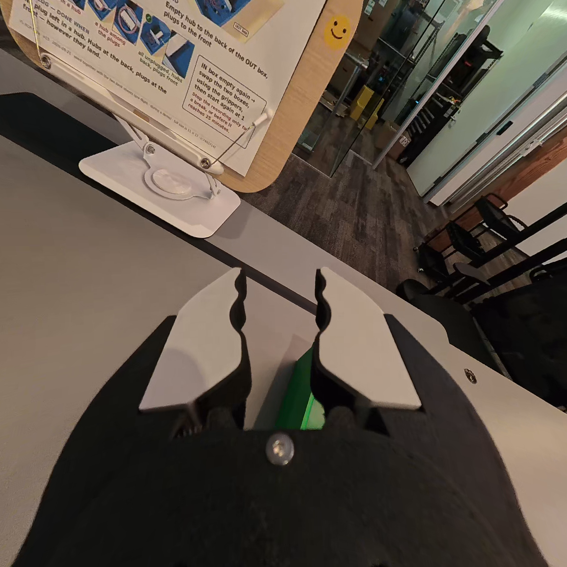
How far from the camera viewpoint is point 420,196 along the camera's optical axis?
12.097 ft

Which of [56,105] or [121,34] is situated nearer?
[121,34]

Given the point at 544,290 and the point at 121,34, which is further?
the point at 544,290

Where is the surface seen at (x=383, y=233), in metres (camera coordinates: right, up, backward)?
(1.001, 0.501, -2.383)

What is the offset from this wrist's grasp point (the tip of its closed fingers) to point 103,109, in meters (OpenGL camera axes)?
(-0.526, 0.503, -0.550)

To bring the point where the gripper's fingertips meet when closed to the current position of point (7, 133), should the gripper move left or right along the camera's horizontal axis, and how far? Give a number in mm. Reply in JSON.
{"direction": "left", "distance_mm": 400}

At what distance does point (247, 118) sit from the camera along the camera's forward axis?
0.267 meters

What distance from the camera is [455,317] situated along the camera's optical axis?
1124mm

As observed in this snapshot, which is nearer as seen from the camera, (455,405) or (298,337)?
(455,405)

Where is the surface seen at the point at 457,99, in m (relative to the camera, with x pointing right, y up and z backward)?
(2.975, 3.152, -4.073)

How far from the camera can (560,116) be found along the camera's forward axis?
2943 millimetres

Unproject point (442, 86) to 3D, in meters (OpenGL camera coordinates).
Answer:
(2.670, 3.304, -3.993)

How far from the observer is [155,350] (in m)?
0.078

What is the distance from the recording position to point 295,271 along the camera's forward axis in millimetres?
451

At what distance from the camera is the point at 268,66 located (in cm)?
24.6

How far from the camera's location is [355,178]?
9.583ft

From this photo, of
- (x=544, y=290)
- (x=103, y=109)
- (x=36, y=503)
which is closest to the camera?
(x=36, y=503)

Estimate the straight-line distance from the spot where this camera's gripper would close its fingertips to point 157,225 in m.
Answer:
0.310

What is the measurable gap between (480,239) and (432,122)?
2.013 meters

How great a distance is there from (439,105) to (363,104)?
1.538m

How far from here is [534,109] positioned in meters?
2.655

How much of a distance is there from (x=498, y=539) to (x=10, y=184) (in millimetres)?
500

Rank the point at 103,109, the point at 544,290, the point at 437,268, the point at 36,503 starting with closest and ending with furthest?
the point at 36,503 → the point at 103,109 → the point at 544,290 → the point at 437,268

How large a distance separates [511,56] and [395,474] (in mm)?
5071

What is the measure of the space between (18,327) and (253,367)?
0.243 meters

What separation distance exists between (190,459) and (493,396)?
74.4 cm

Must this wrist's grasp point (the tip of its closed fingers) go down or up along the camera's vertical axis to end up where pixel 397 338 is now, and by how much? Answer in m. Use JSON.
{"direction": "down", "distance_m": 0.026}
